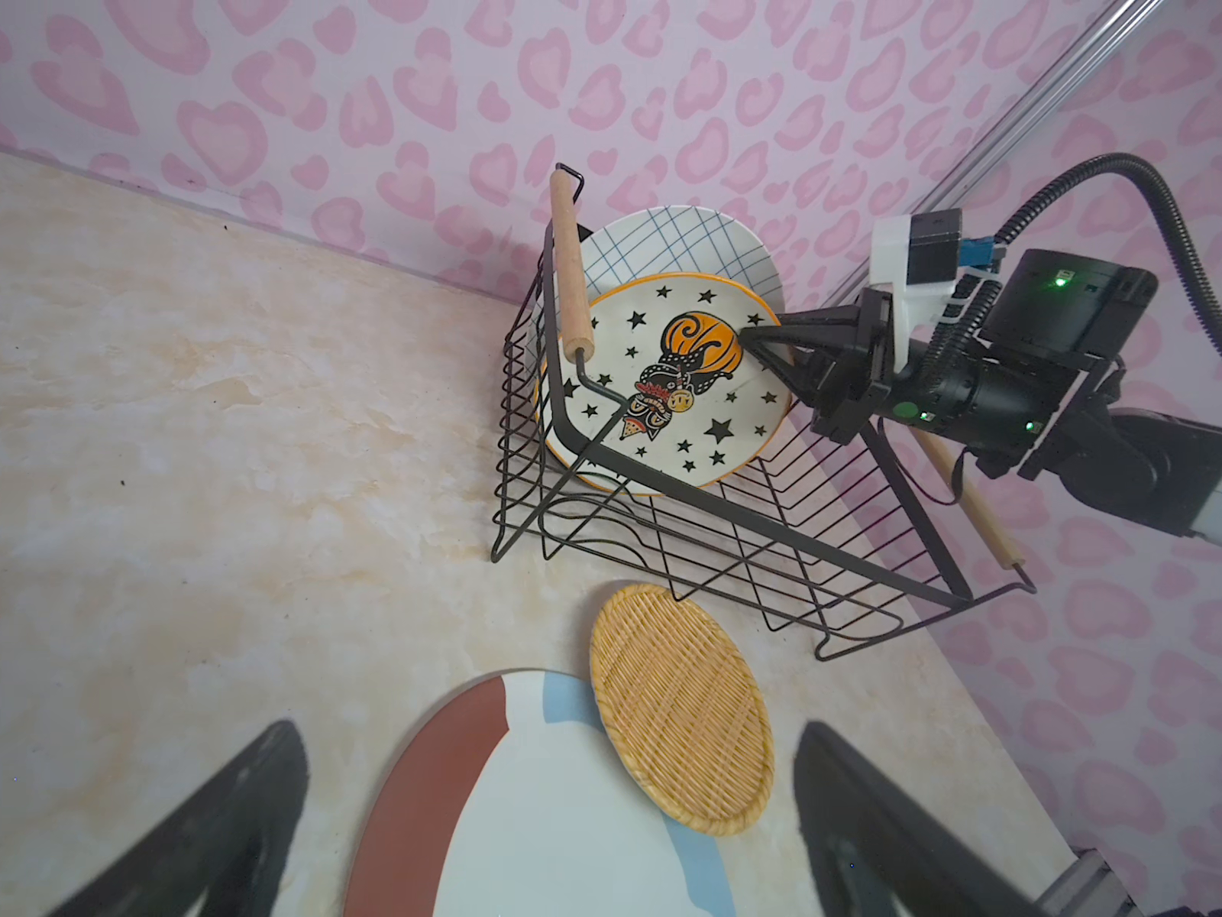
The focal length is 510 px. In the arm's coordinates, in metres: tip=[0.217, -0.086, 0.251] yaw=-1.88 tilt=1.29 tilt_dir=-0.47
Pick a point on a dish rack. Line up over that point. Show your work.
Dish rack: pixel (568, 266)
Where the gripper would land: (298, 913)
Gap right in the image ~ 0.045 m
Gap up in the image ~ 0.294 m
Image right, in the arm's axes = (cos(yaw), sin(yaw)) = (cos(-1.88), sin(-1.88)) = (-0.304, -0.953)
Image up, in the arm's axes = (-sin(yaw), cos(yaw)) = (0.953, -0.304)
Move = gap right * image right + gap up * image up = 0.045 * (-0.304, -0.953) + 0.294 * (0.953, -0.304) = (0.267, -0.132) m
Target = tip + move = (0.217, -0.086) + (0.267, -0.132) = (0.484, -0.218) m
Distance to move = sqrt(0.267**2 + (-0.132)**2) = 0.298 m
Lined up to begin with (within 0.02 m)? 0.298 >= 0.02, so no
